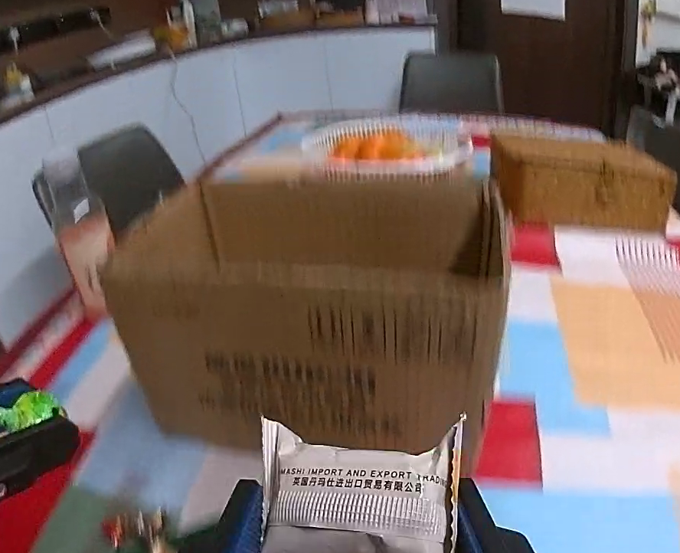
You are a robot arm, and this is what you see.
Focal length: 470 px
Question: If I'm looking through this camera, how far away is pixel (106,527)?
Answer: That's 10.3 inches.

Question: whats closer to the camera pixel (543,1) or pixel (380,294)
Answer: Pixel (380,294) is the nearer one.

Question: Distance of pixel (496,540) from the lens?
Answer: Looks like 3.0 inches.

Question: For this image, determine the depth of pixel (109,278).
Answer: Roughly 10.0 inches.

